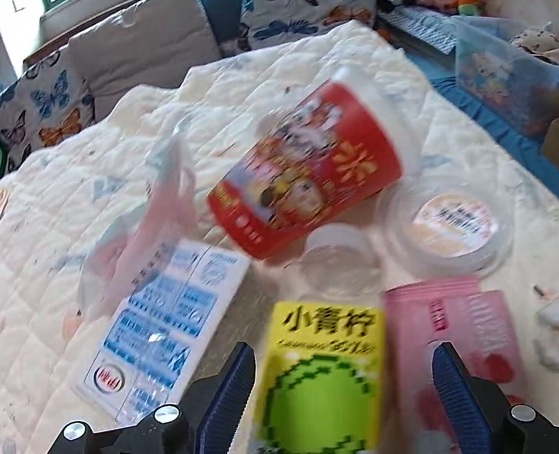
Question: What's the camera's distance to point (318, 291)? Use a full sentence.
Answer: From where the picture was taken, point (318, 291) is about 0.200 meters away.

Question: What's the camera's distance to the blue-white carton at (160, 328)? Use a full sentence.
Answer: From where the picture was taken, the blue-white carton at (160, 328) is about 0.155 meters away.

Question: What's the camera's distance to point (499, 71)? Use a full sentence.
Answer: From where the picture was taken, point (499, 71) is about 0.733 meters away.

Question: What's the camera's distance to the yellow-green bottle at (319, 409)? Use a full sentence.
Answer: From where the picture was taken, the yellow-green bottle at (319, 409) is about 0.115 meters away.

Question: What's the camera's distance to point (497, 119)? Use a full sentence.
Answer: From where the picture was taken, point (497, 119) is about 0.798 meters away.

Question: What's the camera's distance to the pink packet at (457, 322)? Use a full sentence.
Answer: From where the picture was taken, the pink packet at (457, 322) is about 0.146 meters away.

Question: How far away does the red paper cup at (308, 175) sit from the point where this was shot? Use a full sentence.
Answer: Looking through the camera, the red paper cup at (308, 175) is about 0.176 meters away.

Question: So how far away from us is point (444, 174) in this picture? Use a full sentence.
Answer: The depth of point (444, 174) is 0.248 meters.

